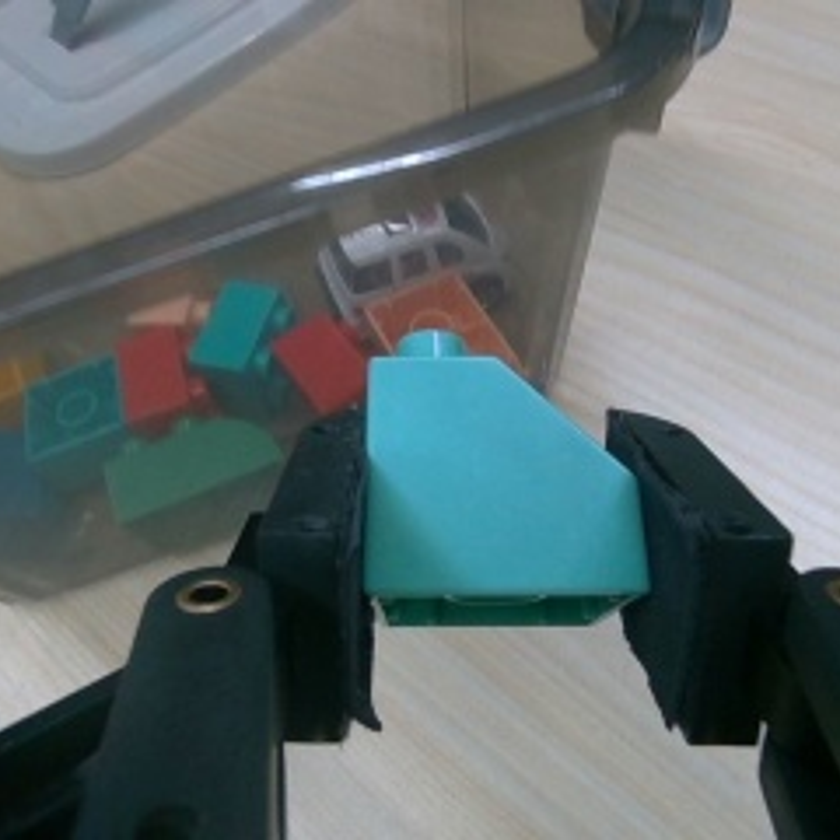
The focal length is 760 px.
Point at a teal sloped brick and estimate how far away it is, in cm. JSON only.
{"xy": [491, 488], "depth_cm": 9.1}
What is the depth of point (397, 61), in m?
0.283
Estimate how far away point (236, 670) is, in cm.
6.0
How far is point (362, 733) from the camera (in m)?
0.201
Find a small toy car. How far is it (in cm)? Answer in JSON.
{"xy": [414, 246], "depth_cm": 14.8}
